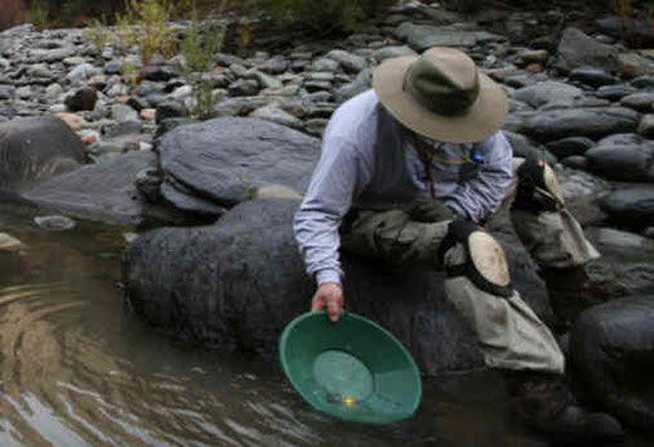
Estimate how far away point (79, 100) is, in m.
7.637
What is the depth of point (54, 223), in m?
4.668
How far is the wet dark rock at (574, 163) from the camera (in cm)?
535.9
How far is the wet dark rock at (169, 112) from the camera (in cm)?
631.6
